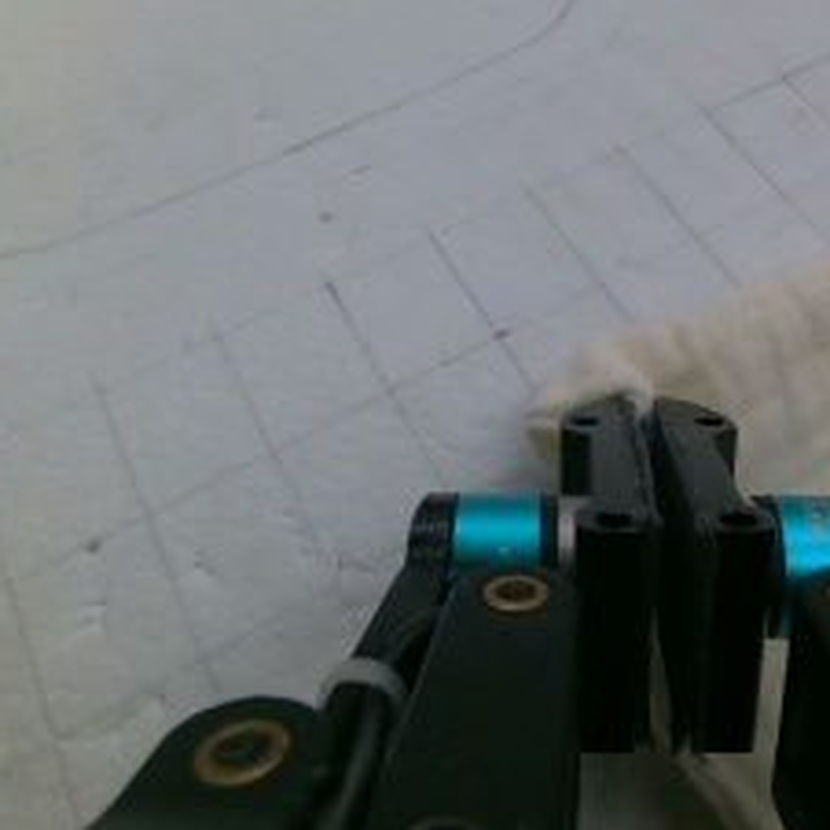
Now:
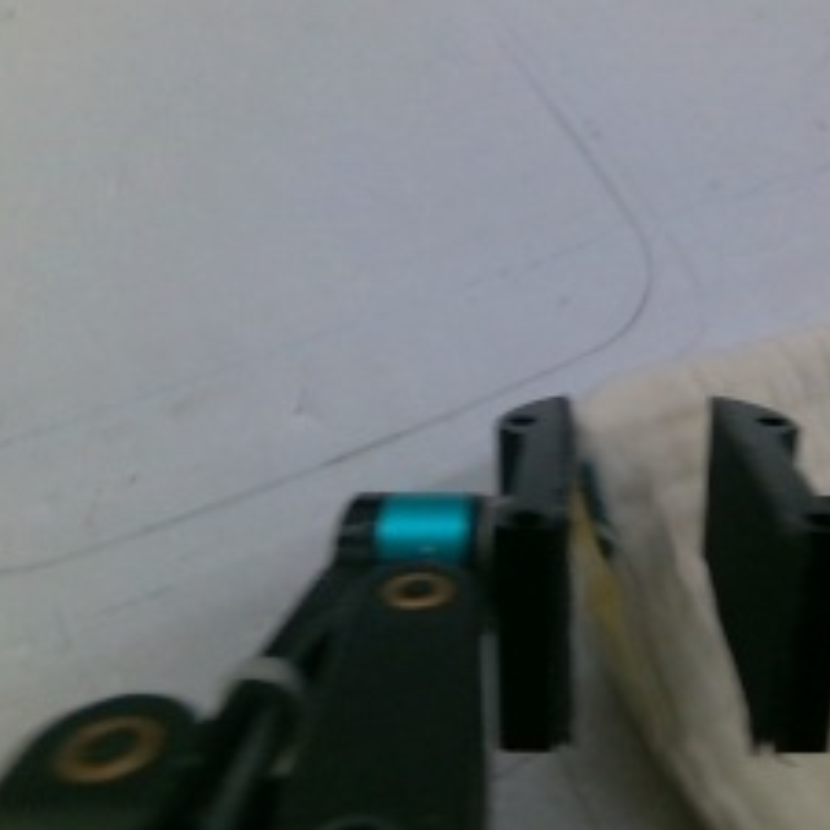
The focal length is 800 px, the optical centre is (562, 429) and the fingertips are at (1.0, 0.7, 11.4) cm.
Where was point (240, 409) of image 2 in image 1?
[207, 119]
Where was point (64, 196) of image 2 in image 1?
out of view
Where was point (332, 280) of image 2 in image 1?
[281, 16]
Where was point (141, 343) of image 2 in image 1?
[116, 79]
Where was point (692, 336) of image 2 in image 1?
[615, 21]
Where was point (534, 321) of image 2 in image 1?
[468, 28]
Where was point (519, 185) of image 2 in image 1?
out of view
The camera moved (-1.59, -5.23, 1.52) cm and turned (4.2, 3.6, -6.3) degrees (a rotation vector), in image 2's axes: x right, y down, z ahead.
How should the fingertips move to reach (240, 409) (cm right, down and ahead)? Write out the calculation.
Match in image 1: (207, 119)
Lens distortion: small
With the camera's turn undone = (207, 119) rotated by (-4.2, -3.6, 6.3) degrees = (189, 137)
Parallax in y = 137 - 409 = -272 px
Pixels from centre = 137 - 429 = -292 px
Depth = (focal length * move down - pixels from centre * move ahead) / parallax = (800 * (-5.23) - (-292) * 1.52) / (-272) = (-4184 - (-443.84)) / (-272) = -3740.16 / (-272) = 13.8 cm
Right of the camera = (x - centre x) * depth / focal length = (240 - 562) * 13.8 / 800 = -5.6 cm
Down from the camera = (y - centre y) * depth / focal length = (409 - 429) * 13.8 / 800 = -0.3 cm
From the fingertips = (right, down, depth) - fingertips = (-5.6, -0.3, 13.8) - (1.0, 0.7, 11.4) = (-6.6, -1.0, 2.4) cm
Would closing now pinch that exact spot? no
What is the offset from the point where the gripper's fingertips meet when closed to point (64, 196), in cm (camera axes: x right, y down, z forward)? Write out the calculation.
Match in image 1: out of view, so can't triangulate
Depth: about 15.5 cm
Right of the camera: about -9.8 cm
Down from the camera: about -4.6 cm
From the fingertips = (right, down, depth) - fingertips = (-9.8, -4.6, 15.5) - (1.0, 0.7, 11.4) = (-10.8, -5.3, 4.1) cm
Would closing now pinch that exact spot? no
